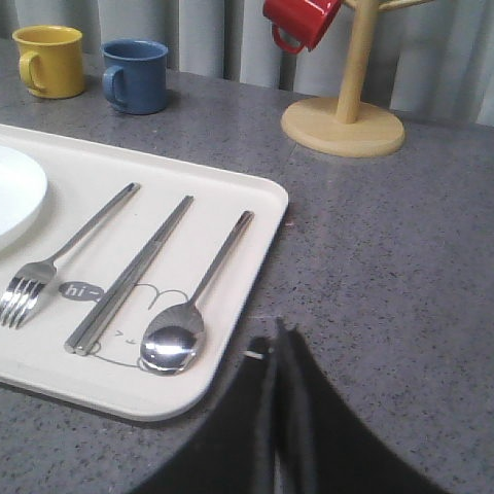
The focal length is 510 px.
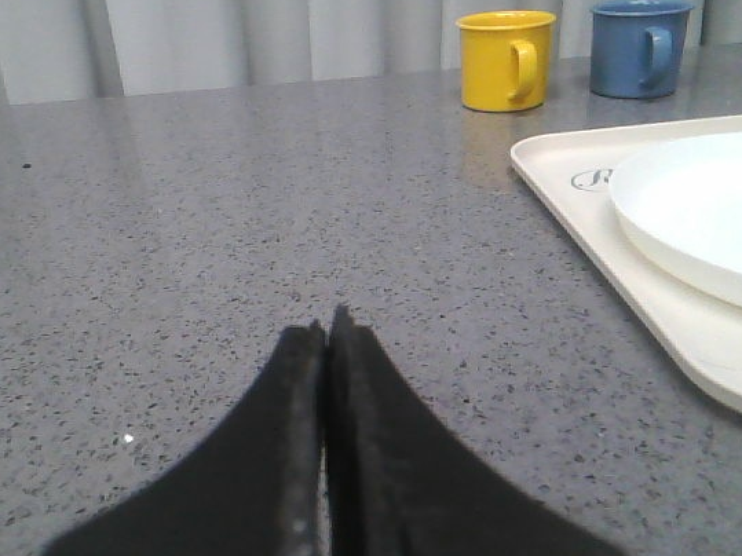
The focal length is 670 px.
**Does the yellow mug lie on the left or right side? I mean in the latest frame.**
right

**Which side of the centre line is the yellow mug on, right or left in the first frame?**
left

